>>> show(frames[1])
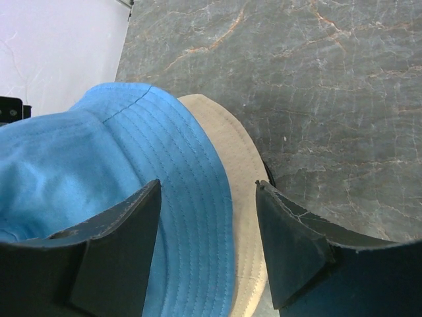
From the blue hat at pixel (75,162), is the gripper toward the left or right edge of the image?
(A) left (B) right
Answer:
(B)
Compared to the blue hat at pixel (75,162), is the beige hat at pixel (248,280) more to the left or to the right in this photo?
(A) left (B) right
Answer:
(B)
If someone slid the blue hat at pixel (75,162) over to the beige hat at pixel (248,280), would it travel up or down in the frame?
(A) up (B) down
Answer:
(B)
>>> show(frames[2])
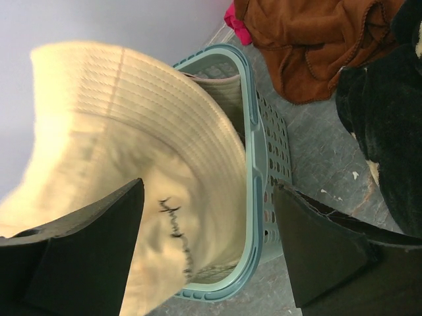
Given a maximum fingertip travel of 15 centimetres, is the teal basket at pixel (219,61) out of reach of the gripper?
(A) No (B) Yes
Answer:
(B)
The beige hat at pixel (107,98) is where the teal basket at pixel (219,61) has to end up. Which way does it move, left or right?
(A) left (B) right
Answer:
(A)
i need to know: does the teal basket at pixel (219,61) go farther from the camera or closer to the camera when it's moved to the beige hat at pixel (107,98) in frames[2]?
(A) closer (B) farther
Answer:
(A)
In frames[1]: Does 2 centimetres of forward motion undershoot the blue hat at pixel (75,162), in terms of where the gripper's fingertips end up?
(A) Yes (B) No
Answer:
(B)
